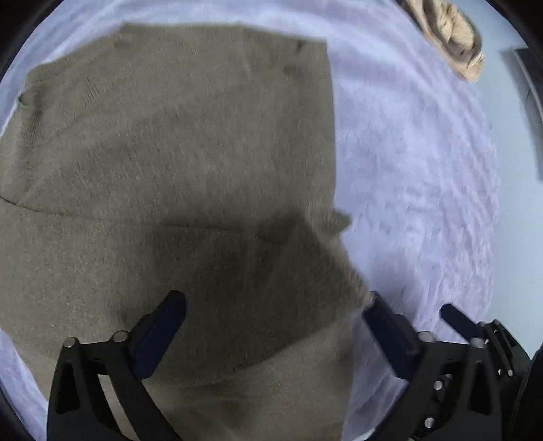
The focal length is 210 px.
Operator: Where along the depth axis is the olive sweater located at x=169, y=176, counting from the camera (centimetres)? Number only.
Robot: 11
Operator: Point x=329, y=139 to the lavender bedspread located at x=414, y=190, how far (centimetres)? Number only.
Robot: 12
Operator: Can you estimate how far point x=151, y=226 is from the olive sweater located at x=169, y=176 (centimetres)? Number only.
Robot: 3
